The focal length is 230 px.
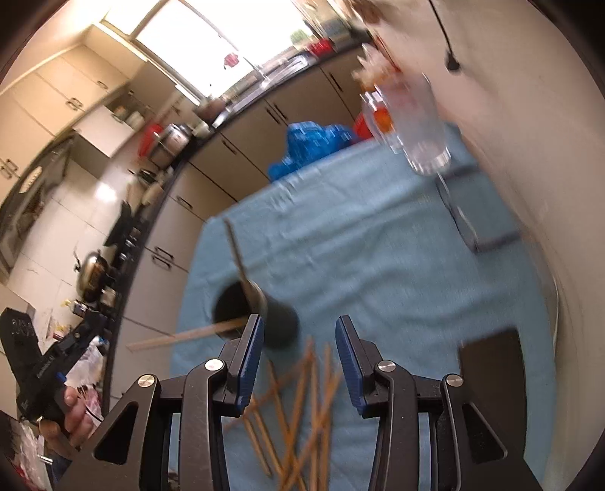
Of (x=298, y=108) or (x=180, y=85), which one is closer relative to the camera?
(x=298, y=108)

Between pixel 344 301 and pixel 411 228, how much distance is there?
5.49 inches

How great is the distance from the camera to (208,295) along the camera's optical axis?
1.624ft

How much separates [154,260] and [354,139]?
1098mm

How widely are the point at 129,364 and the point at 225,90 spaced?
201.4cm

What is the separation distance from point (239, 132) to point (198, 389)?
1499mm

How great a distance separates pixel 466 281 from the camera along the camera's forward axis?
0.725ft

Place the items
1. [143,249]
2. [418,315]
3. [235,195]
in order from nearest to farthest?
[418,315]
[143,249]
[235,195]

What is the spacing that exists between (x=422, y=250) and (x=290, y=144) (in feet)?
2.480

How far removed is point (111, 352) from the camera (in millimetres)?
727

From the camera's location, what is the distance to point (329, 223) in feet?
1.275

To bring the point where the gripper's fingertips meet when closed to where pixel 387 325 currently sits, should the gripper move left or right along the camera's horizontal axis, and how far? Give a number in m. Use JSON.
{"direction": "right", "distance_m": 0.107}

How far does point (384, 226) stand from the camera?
1.060 feet

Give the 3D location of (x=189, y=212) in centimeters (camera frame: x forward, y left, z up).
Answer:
(135.3, 69.6, 31.1)

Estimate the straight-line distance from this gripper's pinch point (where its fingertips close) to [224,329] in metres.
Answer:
0.180

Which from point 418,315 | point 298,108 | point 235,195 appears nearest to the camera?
point 418,315

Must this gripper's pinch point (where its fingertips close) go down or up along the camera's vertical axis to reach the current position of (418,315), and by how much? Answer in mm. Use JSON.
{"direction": "down", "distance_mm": 28}

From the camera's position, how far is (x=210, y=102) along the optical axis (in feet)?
4.381

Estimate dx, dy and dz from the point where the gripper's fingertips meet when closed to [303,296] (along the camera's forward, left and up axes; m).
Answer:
(0.222, -0.006, -0.018)

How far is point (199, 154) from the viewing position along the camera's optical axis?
138.1 cm

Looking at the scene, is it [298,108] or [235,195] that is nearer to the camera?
[298,108]

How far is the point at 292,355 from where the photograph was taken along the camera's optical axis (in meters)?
0.313

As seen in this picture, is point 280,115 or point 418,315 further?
point 280,115

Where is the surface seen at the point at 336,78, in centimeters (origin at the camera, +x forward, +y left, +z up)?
(94.4, -20.2, 97.4)

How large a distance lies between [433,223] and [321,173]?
0.268 m

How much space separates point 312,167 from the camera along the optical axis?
496mm

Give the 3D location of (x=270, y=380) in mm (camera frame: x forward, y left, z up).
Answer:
(308, 40, -175)
